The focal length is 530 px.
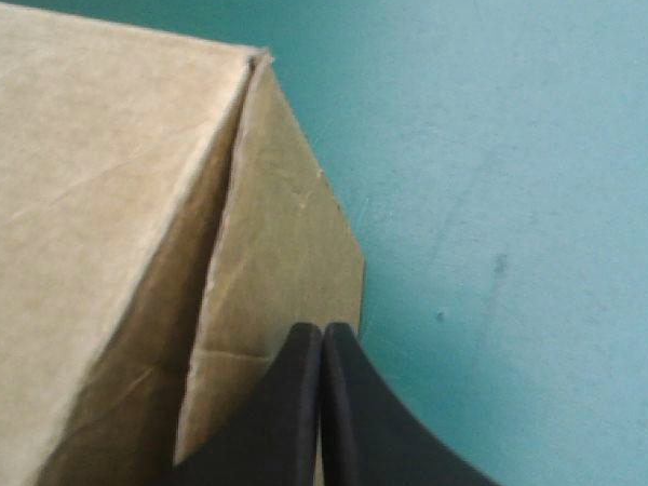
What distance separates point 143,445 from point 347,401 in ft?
0.121

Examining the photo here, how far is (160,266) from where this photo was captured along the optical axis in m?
0.088

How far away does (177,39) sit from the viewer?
105 millimetres

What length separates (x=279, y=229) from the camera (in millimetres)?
132

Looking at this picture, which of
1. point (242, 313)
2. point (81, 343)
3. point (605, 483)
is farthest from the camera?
point (605, 483)

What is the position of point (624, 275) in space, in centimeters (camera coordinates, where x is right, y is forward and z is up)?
(13.7, 24.9, -1.5)

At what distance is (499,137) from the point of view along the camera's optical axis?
269mm

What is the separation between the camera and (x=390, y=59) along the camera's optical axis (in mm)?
286

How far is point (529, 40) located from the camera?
273 millimetres

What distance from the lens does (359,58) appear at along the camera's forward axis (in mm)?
289

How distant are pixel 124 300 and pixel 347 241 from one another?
5.70 inches

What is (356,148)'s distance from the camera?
0.282 meters

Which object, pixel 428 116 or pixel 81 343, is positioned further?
pixel 428 116

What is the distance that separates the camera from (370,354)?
0.266 metres

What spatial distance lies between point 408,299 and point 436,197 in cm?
5.4

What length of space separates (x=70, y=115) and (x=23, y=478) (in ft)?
0.204

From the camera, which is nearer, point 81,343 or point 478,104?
point 81,343

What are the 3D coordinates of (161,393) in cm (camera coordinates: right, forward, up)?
(-2.9, 9.6, -2.7)

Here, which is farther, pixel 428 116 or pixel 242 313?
pixel 428 116

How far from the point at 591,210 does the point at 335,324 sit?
0.189m

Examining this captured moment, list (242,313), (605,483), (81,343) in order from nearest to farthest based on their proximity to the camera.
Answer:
(81,343) < (242,313) < (605,483)

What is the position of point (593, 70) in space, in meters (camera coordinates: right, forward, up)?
(0.133, 0.265, 0.085)

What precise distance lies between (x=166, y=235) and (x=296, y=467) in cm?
4.2
